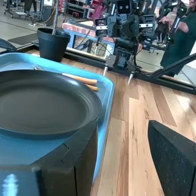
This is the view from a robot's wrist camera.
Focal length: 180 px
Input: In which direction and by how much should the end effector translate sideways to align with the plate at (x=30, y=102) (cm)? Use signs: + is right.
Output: -18.3
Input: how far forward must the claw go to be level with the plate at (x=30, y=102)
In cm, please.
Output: 26.8
